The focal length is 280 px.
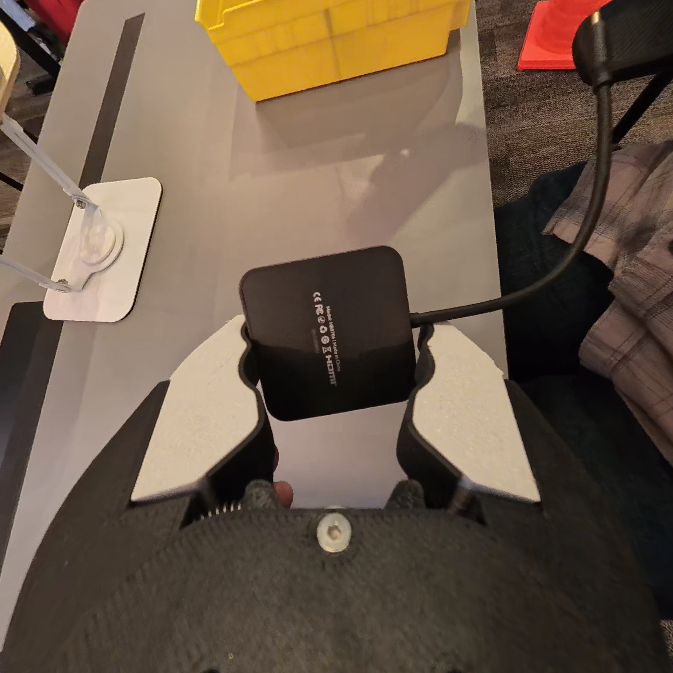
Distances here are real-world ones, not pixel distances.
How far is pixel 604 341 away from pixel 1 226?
2724mm

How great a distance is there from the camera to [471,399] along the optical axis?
0.261ft

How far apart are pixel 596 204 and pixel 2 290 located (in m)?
0.740

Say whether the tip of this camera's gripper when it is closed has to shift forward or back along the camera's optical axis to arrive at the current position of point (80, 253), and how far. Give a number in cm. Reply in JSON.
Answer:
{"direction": "forward", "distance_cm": 27.4}

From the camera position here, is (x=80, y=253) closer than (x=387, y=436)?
No

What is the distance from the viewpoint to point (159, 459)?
65 mm

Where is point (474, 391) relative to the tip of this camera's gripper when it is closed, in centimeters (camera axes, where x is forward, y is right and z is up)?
(-6.0, 4.0, -2.7)

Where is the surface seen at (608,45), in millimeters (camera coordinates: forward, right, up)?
(236, 227, 243)

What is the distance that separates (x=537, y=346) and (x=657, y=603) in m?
0.225

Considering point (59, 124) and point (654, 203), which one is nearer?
point (654, 203)

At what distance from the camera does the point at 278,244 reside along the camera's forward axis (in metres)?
0.350

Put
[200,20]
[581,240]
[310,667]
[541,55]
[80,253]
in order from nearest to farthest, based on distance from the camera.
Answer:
1. [310,667]
2. [581,240]
3. [200,20]
4. [80,253]
5. [541,55]

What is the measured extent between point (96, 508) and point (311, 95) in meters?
0.496

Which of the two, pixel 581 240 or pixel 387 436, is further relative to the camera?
pixel 387 436

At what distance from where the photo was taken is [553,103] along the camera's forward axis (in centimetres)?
103.7

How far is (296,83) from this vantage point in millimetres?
383

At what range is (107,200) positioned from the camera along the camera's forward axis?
439mm

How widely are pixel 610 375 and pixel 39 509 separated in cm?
64.9

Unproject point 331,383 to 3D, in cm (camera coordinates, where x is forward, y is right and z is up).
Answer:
(11.0, -0.2, -1.8)

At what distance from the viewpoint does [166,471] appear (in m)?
0.062

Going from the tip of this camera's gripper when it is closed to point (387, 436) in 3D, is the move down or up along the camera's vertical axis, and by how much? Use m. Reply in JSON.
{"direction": "down", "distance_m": 0.107}

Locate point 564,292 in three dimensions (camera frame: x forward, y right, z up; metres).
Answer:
(0.288, 0.233, 0.045)

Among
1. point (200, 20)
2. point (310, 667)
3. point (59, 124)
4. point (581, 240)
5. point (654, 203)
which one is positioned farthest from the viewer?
point (59, 124)

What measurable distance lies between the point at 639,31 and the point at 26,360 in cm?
77.4

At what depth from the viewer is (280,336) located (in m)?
0.106

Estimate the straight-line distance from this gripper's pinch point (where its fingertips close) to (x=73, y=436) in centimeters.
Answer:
42.5

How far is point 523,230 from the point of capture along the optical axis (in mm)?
320
